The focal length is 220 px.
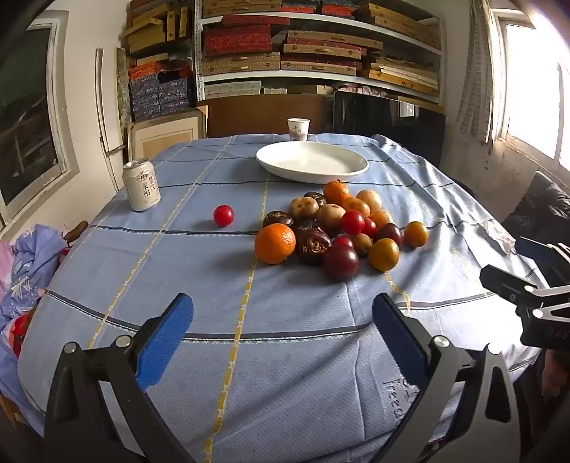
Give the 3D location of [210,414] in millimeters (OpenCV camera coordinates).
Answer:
(-49, 124, 108)

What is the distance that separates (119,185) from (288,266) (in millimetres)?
1675

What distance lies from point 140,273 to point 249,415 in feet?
0.699

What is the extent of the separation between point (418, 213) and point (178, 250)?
1.327 ft

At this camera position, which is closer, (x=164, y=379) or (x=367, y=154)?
(x=164, y=379)

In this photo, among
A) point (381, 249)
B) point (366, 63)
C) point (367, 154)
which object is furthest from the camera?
point (366, 63)

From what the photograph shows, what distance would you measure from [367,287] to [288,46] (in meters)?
1.539

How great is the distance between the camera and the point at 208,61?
1064 millimetres

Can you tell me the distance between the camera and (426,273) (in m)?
0.212

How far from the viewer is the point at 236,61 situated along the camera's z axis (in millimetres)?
1088

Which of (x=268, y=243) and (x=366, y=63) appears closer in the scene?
(x=268, y=243)

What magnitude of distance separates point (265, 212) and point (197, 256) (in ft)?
0.433

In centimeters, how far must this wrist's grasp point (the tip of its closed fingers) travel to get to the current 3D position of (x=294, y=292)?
8.6

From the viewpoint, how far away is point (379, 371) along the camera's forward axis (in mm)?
128

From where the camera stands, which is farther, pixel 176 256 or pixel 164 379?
pixel 176 256

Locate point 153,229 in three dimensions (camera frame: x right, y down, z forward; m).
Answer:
(-0.205, -0.009, 0.308)

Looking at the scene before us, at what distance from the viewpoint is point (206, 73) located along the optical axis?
3.684ft

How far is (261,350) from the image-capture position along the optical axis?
155mm

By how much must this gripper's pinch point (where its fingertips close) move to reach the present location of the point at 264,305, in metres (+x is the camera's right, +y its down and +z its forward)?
(-0.016, 0.031, 0.068)

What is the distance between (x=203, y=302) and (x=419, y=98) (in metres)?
1.970

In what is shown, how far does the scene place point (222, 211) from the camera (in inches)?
11.98

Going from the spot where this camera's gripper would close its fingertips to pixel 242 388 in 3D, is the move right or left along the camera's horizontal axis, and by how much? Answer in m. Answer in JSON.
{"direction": "left", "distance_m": 0.028}

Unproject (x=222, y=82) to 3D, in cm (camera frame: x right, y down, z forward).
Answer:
(-41.5, -106.1, 121.6)

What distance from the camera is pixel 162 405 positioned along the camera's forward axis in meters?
0.108

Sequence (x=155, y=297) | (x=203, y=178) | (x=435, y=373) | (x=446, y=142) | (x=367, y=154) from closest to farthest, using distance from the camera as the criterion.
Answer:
1. (x=435, y=373)
2. (x=155, y=297)
3. (x=203, y=178)
4. (x=367, y=154)
5. (x=446, y=142)

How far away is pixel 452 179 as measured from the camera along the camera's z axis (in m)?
1.345

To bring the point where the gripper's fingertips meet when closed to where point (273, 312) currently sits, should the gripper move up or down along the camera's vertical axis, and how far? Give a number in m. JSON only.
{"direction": "down", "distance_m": 0.036}
